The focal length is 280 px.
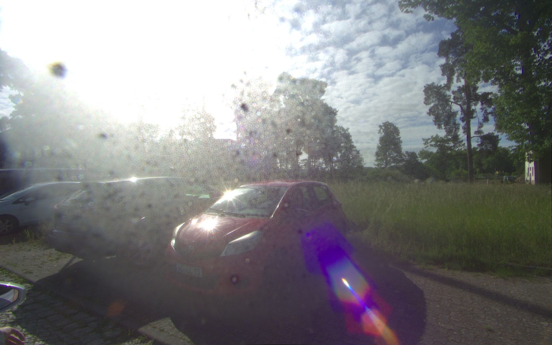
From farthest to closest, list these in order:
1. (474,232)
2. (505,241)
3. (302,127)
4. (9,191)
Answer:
(302,127), (9,191), (474,232), (505,241)

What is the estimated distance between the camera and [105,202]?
4568mm

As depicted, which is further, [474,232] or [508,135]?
[508,135]

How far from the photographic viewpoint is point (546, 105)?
19.6 meters

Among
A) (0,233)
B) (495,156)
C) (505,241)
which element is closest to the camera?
(505,241)

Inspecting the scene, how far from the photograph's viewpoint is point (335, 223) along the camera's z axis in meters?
5.48

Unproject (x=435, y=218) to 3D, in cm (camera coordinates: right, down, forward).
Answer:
(355, 86, 630)

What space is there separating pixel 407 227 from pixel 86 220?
6.16 metres

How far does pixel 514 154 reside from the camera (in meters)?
22.2

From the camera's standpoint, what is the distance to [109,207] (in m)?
4.60

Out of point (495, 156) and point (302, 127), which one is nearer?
point (495, 156)

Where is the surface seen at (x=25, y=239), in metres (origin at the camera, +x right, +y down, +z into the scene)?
(-6.55, 1.55, 7.37)

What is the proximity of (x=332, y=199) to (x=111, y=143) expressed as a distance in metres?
63.7

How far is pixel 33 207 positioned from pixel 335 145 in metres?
44.9

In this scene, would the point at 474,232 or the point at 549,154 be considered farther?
the point at 549,154

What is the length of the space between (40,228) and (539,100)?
1226 inches

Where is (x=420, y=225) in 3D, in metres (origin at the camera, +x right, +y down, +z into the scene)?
(3.14, 1.00, 6.13)

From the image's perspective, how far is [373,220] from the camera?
685cm

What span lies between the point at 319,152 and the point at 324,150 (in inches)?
38.7

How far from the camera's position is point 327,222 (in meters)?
5.05

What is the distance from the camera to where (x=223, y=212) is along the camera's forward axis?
429 cm

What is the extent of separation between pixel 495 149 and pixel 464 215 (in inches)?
1446

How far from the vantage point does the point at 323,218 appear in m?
4.99
